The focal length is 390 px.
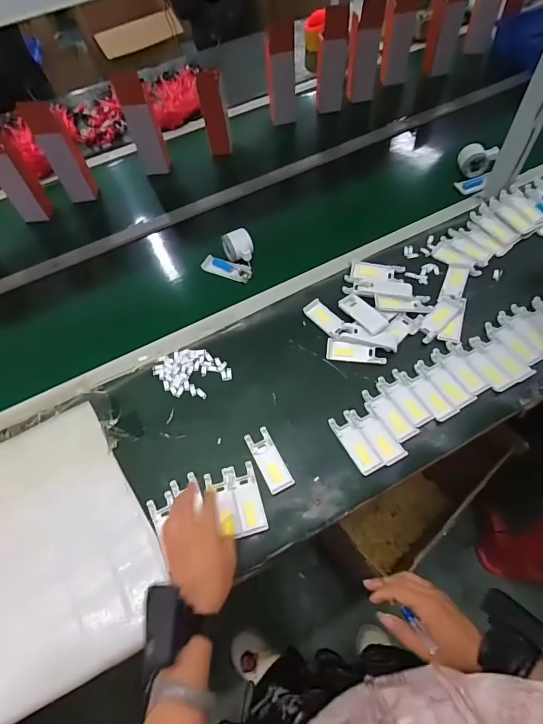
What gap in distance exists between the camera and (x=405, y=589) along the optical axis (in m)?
0.477

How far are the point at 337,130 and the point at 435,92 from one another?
0.318m

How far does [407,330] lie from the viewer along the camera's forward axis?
0.727m

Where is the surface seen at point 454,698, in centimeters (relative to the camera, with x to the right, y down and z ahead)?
(13.3, 24.5, 28.5)

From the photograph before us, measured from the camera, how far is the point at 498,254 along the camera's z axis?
0.787 meters

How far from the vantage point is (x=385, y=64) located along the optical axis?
1.136m

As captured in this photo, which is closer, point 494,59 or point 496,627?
point 496,627

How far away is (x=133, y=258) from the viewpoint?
1.275 metres

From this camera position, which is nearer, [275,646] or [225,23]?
[275,646]

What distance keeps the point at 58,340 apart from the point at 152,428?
2.382ft

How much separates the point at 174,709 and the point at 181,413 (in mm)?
404

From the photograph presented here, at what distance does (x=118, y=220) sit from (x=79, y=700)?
1.294 m

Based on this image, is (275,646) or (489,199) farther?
(275,646)

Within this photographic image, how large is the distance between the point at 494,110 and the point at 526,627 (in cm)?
128.4

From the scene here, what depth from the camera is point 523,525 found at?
1036 millimetres

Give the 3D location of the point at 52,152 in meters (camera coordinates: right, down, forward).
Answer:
(-0.493, -0.472, 0.883)

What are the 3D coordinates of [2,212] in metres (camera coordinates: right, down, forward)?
(-0.704, -0.392, 1.029)

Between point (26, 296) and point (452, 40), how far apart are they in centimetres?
140.3

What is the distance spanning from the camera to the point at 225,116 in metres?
1.034

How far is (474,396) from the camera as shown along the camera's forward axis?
65.1 cm

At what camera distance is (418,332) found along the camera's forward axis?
72.4 cm

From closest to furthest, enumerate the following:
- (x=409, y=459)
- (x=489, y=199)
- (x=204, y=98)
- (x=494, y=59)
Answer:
(x=409, y=459), (x=489, y=199), (x=204, y=98), (x=494, y=59)

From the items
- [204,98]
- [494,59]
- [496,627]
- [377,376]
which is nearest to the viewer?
[496,627]
